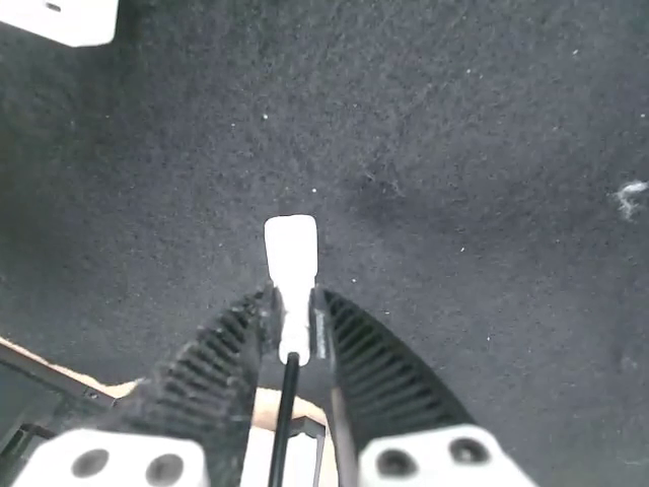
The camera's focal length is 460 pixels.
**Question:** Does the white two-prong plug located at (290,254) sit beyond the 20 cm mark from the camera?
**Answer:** Nope.

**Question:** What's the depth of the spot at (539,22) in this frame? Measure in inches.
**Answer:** Approx. 5.5 in.

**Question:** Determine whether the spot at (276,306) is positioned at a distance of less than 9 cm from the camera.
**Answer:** Nope.

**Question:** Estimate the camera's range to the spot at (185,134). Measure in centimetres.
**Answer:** Approx. 16.1 cm.

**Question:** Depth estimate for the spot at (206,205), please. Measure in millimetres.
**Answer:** Approx. 174 mm.

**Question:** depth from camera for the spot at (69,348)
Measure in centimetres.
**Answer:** Approx. 21.4 cm.

